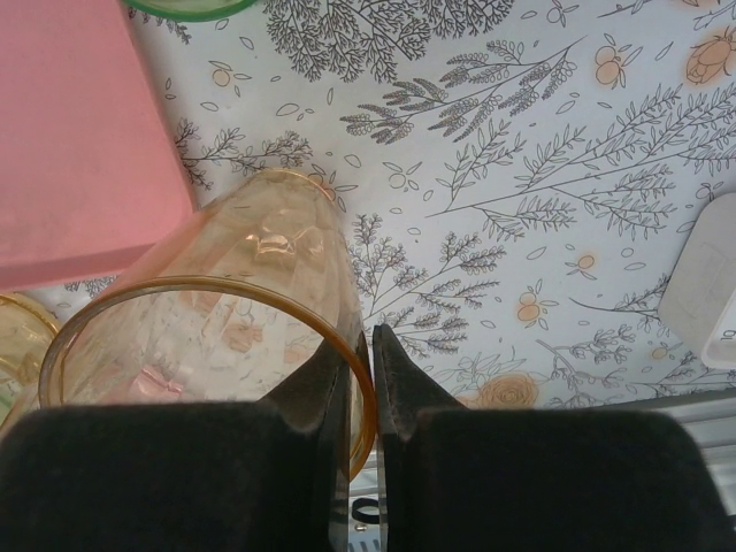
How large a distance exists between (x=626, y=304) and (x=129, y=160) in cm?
28.1

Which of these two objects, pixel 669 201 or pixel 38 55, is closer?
pixel 38 55

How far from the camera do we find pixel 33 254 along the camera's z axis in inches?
9.52

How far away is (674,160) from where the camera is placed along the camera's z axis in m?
0.224

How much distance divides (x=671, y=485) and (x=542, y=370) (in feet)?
0.909

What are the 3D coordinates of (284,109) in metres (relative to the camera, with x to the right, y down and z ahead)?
(-0.040, -0.077, 0.210)

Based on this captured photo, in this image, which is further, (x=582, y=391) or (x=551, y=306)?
(x=582, y=391)

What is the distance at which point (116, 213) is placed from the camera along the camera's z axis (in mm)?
230

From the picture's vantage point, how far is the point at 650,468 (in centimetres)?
3.1

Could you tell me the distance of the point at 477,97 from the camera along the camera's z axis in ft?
0.684

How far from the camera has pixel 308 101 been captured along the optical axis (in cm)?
20.9

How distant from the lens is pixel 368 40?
197 mm

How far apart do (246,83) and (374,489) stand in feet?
0.953

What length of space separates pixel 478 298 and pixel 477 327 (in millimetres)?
20

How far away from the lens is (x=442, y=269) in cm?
25.2

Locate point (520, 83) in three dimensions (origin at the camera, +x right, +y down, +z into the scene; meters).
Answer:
(0.069, -0.087, 0.206)

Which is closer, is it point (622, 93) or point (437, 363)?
point (622, 93)
